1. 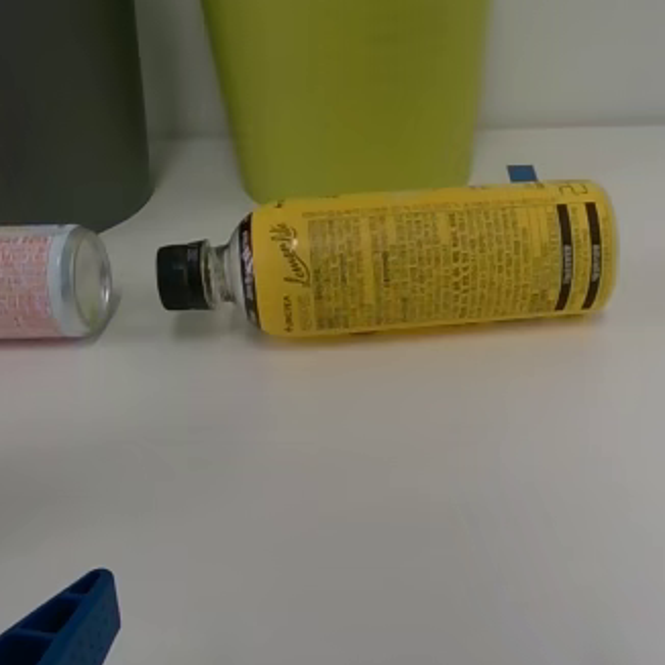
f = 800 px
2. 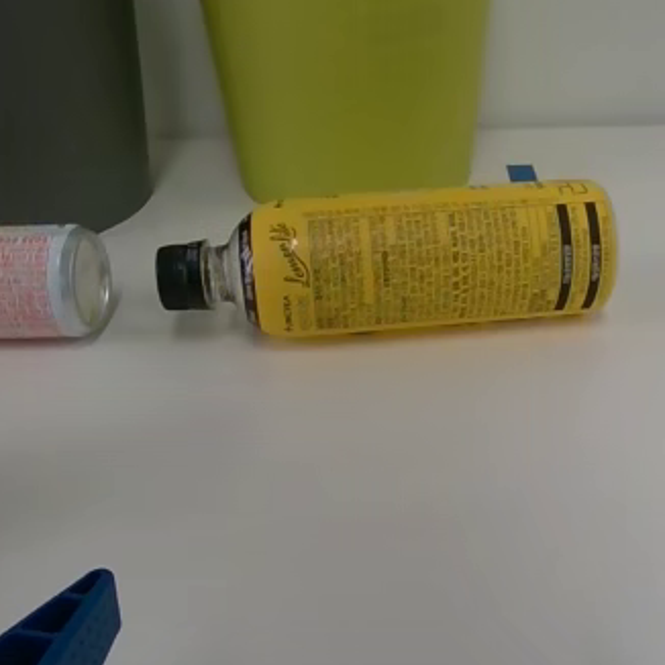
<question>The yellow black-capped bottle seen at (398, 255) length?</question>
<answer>About 20.3cm, I think.</answer>
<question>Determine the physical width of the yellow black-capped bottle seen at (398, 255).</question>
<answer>My estimate is 6.3cm.</answer>
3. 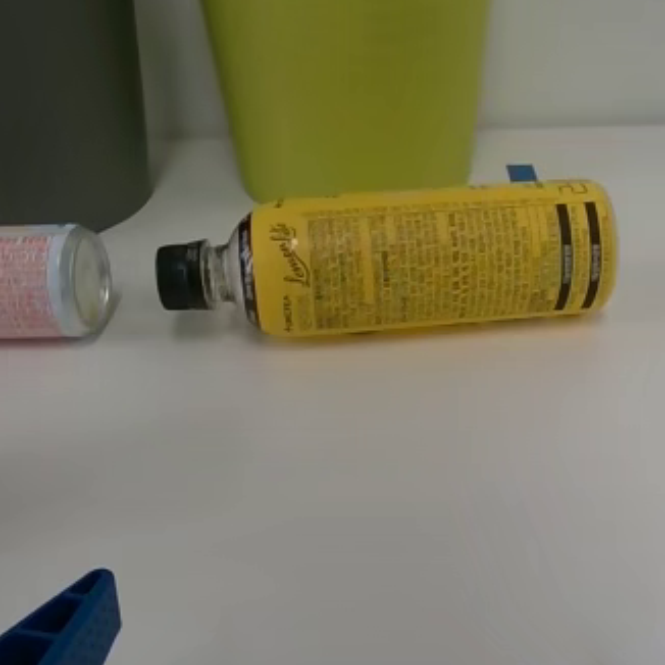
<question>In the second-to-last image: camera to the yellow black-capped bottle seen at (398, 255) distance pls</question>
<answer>Maybe 34.4cm.</answer>
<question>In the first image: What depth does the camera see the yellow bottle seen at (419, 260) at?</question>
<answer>34.6cm, roughly.</answer>
